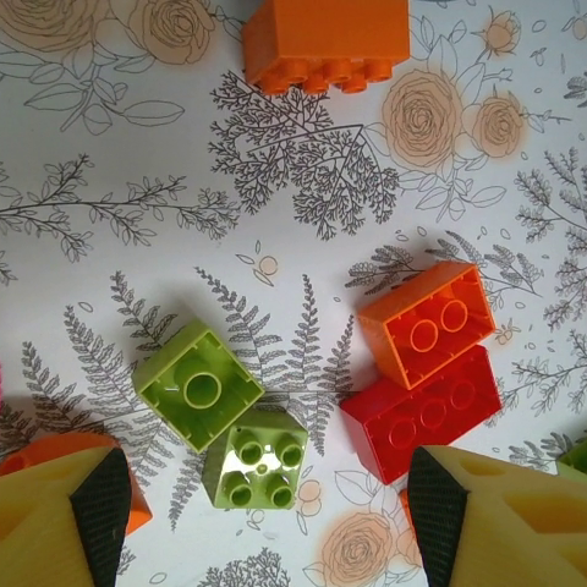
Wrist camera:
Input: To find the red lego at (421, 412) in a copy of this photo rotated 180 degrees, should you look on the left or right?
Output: left
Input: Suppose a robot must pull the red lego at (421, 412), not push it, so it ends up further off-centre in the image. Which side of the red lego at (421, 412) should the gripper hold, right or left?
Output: right
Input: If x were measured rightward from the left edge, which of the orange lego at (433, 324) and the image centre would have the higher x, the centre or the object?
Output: the object
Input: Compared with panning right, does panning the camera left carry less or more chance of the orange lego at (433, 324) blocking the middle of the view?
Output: less
